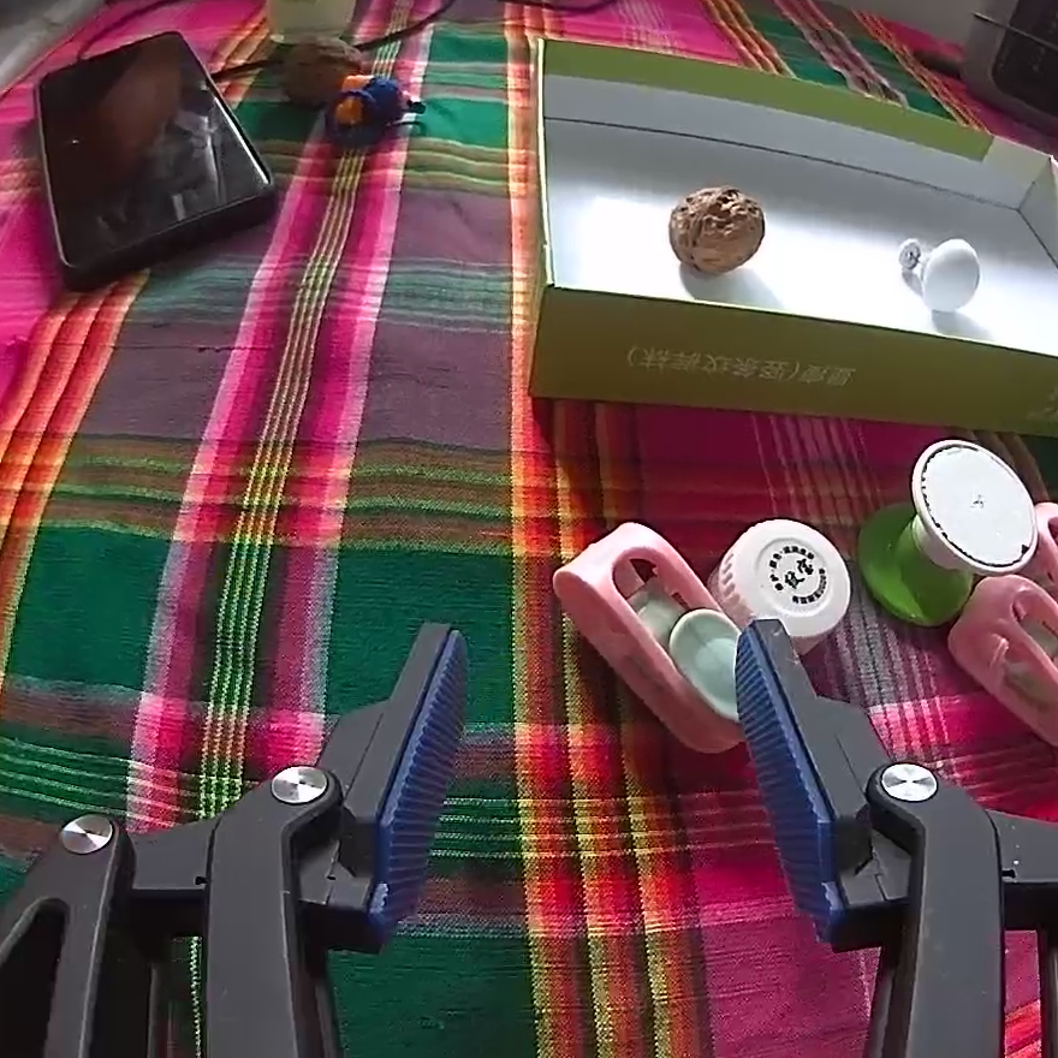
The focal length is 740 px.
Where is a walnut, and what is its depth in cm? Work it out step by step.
Pixel: (717, 230)
Opposite edges: (669, 230), (764, 230)
Span in the image = 764 - 669 = 95 px
Physical span: about 2.8 cm
Distance = focal length * physical span / span in the image = 740 * 2.8 / 95 = 21.8 cm
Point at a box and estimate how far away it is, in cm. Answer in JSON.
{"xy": [843, 176], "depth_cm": 28.3}
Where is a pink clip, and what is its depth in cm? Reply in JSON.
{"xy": [1010, 642], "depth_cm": 14.2}
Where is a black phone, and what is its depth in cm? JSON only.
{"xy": [149, 165], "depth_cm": 20.3}
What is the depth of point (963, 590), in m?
0.16
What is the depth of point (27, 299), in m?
0.17
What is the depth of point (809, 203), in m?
0.26
